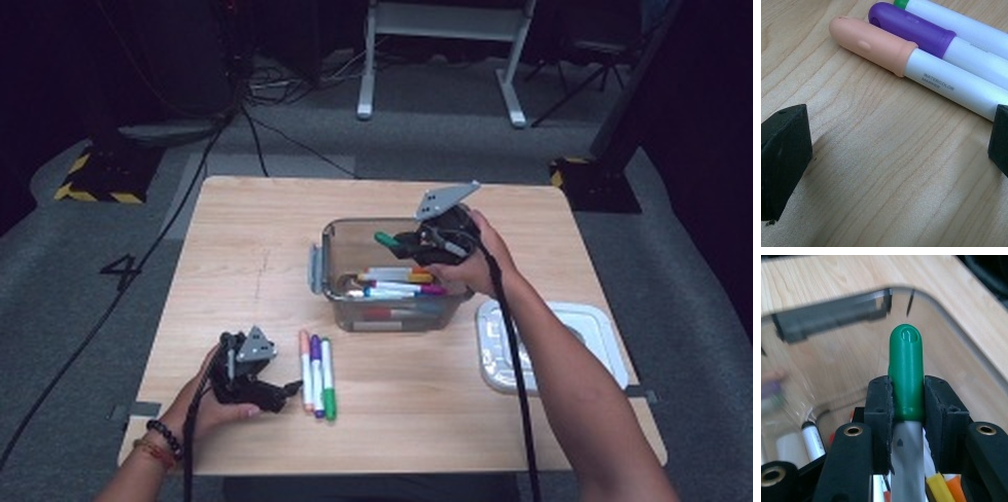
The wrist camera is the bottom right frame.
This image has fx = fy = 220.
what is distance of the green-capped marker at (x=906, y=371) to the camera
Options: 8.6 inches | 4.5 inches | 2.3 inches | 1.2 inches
4.5 inches
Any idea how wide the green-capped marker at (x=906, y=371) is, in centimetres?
1.8 centimetres.
